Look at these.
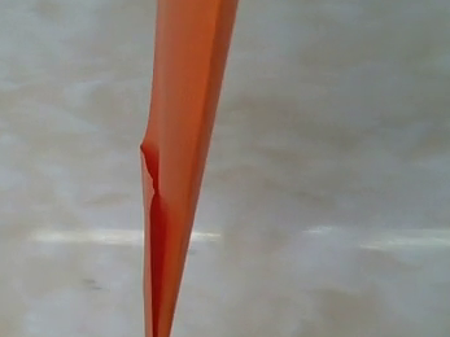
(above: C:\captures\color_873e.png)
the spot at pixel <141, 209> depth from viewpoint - 10.6 inches
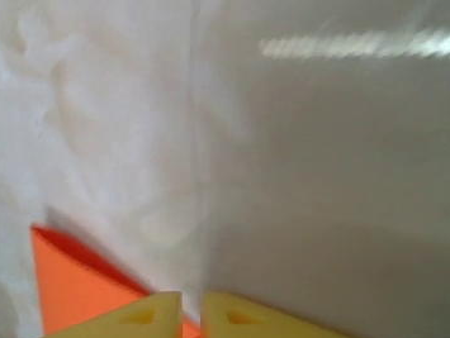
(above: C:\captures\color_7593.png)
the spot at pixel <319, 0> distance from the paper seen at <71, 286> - 3.8 inches
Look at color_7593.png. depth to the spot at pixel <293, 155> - 3.0 inches
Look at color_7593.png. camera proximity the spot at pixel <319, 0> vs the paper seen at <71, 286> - The spot at pixel <319, 0>
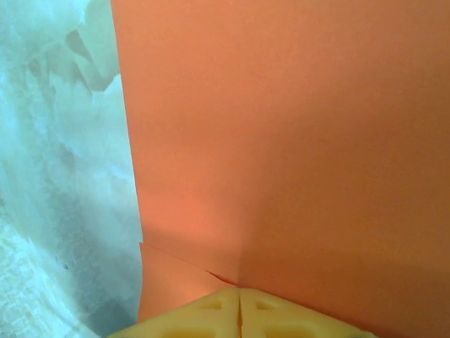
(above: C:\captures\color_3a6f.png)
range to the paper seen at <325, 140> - 2.5 inches
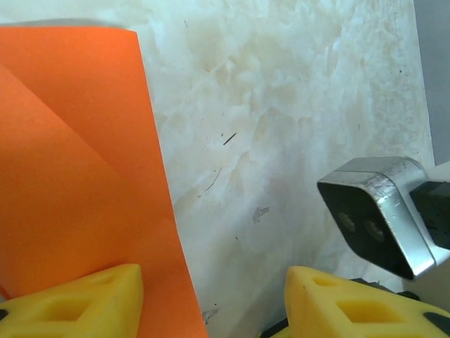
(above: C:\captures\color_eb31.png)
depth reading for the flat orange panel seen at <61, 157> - 3.2 inches
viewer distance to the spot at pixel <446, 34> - 18.2 inches
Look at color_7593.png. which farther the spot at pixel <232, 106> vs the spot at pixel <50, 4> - The spot at pixel <50, 4>
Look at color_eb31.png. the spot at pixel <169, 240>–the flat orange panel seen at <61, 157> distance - 1.8 inches
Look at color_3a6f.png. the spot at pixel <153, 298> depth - 4.9 inches
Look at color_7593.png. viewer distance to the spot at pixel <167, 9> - 3.3 inches
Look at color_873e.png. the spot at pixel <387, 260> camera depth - 10.1 inches
